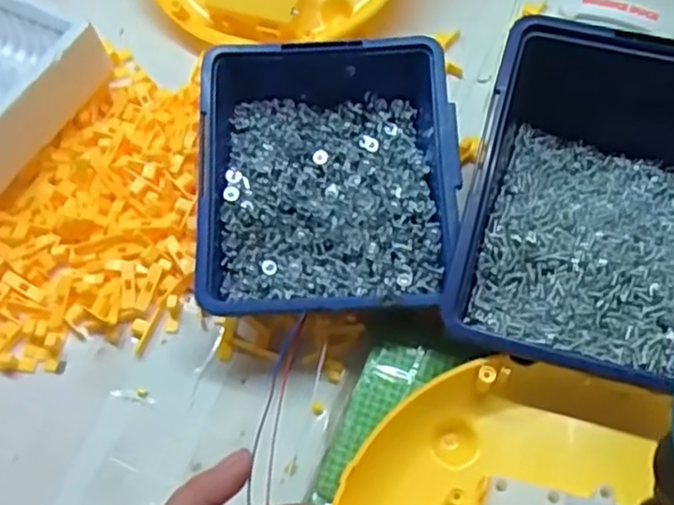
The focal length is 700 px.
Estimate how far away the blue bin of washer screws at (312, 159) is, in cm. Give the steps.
Endpoints: (326, 42), (326, 311)
Physical span ~ 13.4 cm
Span in pixels = 311 - 42 = 269 px
Distance = focal length * physical span / span in pixels = 700 * 13.4 / 269 = 34.9 cm
